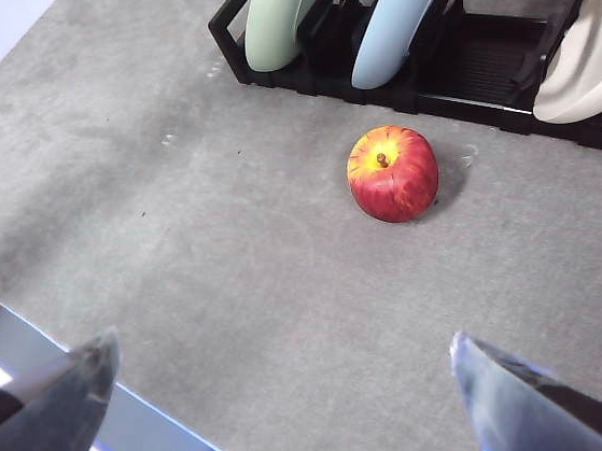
the apple at 394,173 span across (metres): 0.070
camera-to-bench at 207,266 distance (metres): 0.455
depth reading for the apple at 394,173 (metres): 0.357
real distance the bench at 207,266 to the apple at 394,173 (metres): 0.196
